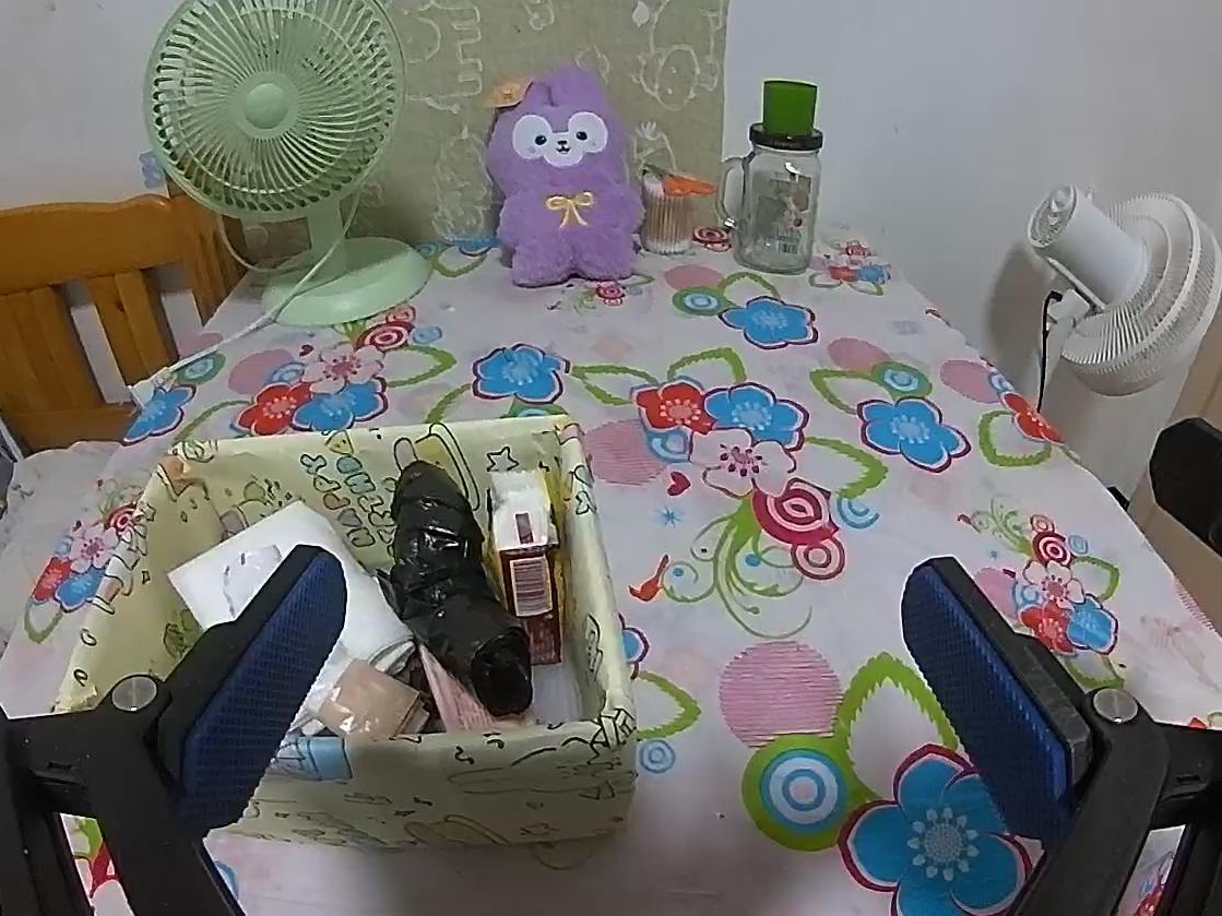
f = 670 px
**Hey, how wide's the purple plush bunny? (in inches) Leave out the unit.**
4.8

**Find the distance between the green desk fan and the camera. (in inches) Leave out the unit.**
16.5

**If you stretched a string from the pale yellow fabric box seen at 536,782 straight to the purple plush bunny seen at 555,156, how long would it be? (in inches) Leave out the unit.**
21.3

